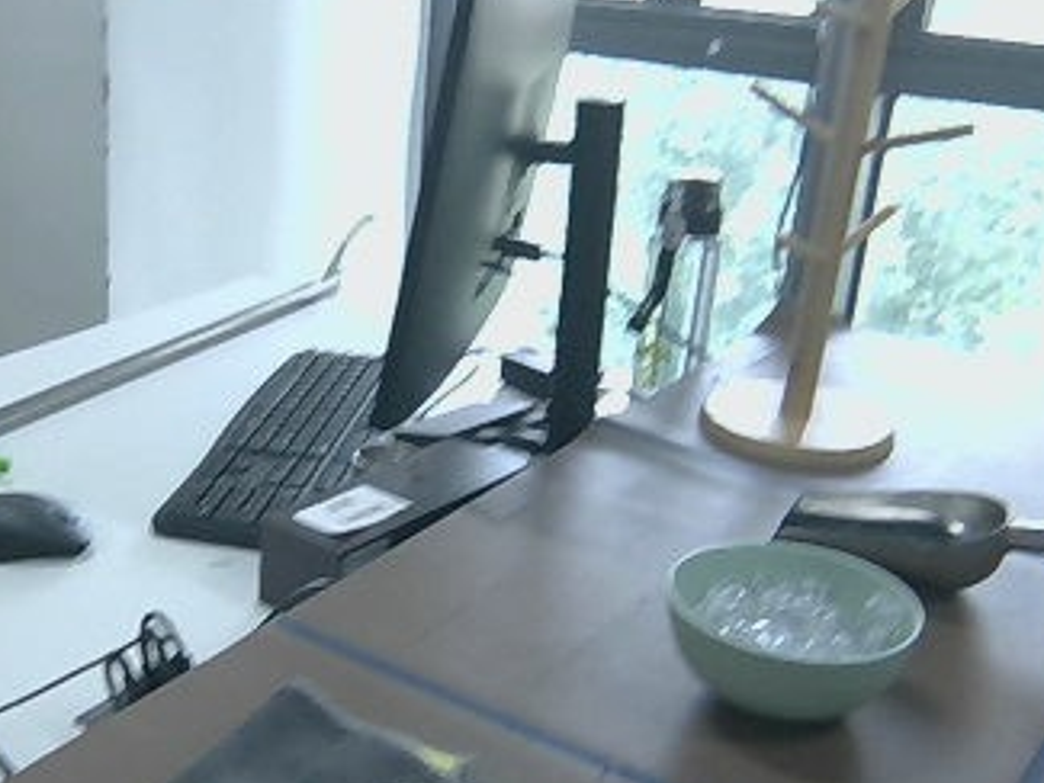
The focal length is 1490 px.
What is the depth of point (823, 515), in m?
0.81
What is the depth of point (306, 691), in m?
0.69
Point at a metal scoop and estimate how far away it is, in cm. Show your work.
Position in the image: (946, 540)
Opposite edges: (976, 495), (976, 579)
Size in the image = 579 − 495 = 84 px
True size ≈ 4.4 cm
Distance from the camera = focal length × true size ÷ size in the image = 1490 × 4.4 ÷ 84 = 78.0 cm
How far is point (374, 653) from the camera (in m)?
0.73
